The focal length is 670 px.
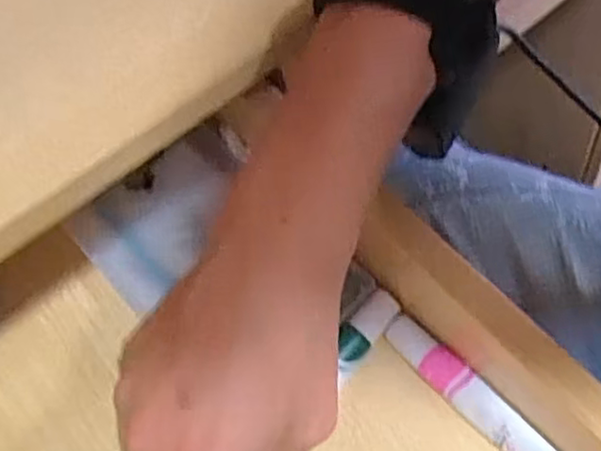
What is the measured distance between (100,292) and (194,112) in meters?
0.15

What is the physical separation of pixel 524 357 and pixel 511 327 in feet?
0.04

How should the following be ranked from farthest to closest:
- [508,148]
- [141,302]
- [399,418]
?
[508,148]
[141,302]
[399,418]

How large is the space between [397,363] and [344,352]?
0.03 metres

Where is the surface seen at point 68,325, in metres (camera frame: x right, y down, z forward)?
(-0.129, 0.055, 0.403)

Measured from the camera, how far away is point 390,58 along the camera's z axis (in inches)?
10.01

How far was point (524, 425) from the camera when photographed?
31.5 centimetres

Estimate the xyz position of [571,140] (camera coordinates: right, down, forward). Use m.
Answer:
(0.371, -0.117, 0.879)

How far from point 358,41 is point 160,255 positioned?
0.20 meters

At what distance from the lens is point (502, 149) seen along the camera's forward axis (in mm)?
905

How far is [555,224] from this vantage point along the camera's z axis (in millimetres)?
476

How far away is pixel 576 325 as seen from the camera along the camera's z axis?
44.2cm

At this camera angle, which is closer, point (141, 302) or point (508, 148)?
point (141, 302)

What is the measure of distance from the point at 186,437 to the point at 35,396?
0.18 metres

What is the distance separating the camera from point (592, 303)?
44.4 cm

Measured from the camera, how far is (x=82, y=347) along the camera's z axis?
1.300 feet

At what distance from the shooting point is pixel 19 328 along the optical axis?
0.41m

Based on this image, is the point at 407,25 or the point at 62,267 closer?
the point at 407,25

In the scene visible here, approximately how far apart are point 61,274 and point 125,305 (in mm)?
46

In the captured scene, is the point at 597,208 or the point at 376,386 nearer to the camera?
the point at 376,386

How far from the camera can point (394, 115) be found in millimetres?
255

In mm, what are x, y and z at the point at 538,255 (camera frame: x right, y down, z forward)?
(173, 21, 472)

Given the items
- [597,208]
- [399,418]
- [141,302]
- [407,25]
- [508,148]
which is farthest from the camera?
[508,148]
